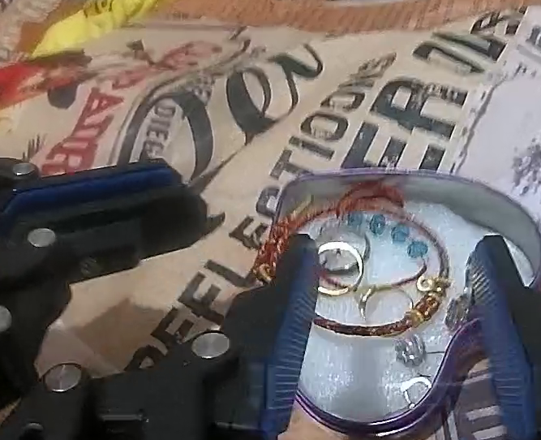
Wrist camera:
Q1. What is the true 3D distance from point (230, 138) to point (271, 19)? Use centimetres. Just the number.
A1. 23.0

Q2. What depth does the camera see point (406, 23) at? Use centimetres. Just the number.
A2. 38.6

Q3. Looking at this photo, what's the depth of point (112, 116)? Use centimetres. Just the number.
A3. 30.0

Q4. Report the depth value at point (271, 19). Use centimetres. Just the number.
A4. 46.7

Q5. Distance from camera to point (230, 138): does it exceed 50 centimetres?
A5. Nope

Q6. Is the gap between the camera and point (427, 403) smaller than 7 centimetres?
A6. Nope

